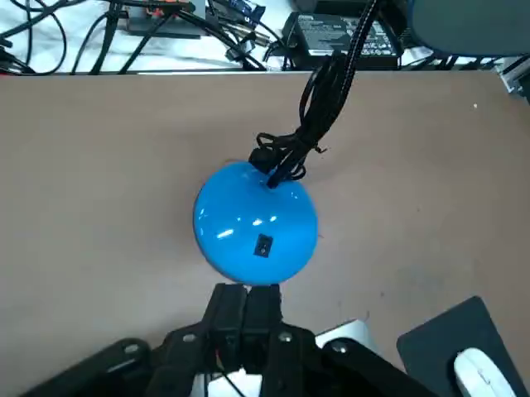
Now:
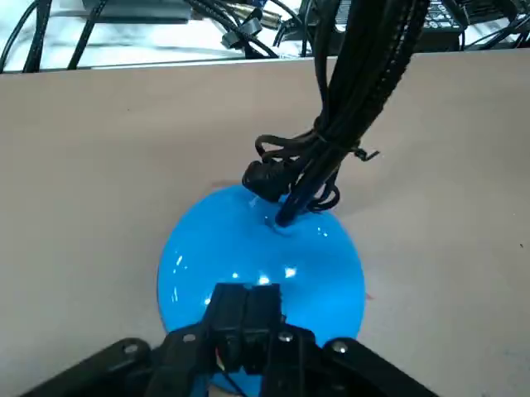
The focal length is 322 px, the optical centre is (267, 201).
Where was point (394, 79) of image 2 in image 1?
[335, 117]
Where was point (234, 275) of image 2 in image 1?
[240, 218]
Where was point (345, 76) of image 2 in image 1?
[313, 114]
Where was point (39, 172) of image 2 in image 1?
[112, 147]
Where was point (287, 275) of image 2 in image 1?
[271, 220]
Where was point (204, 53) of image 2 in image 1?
[213, 63]
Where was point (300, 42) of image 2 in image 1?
[282, 58]
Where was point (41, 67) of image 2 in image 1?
[100, 70]
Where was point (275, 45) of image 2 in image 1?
[264, 60]
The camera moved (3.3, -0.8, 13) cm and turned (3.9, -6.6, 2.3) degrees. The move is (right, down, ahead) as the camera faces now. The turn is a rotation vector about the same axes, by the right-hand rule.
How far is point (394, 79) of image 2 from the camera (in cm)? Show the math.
Match in image 1: (335, 117)
Lens distortion: small
Without the rotation = (335, 117) rotated by (-3.9, 6.6, -2.3) degrees = (370, 134)
Disparity in y = 134 - 79 = 55 px
Pixels from centre = 134 - 201 = -67 px
Depth = (focal length * move down - pixels from centre * move ahead) / disparity = (322 * (-0.8) - (-67) * 13) / 55 = (-257.6 - (-871)) / 55 = 613.4 / 55 = 11.2 cm
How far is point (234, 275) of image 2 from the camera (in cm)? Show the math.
Match in image 1: (240, 218)
Lens distortion: small
Without the rotation = (240, 218) rotated by (-3.9, 6.6, -2.3) degrees = (278, 240)
Disparity in x = 278 - 234 = 44 px
Pixels from centre = 278 - 267 = 11 px
Depth = (focal length * move right - pixels from centre * move ahead) / disparity = (322 * 3.3 - 11 * 13) / 44 = (1062.6 - 143) / 44 = 919.6 / 44 = 20.9 cm
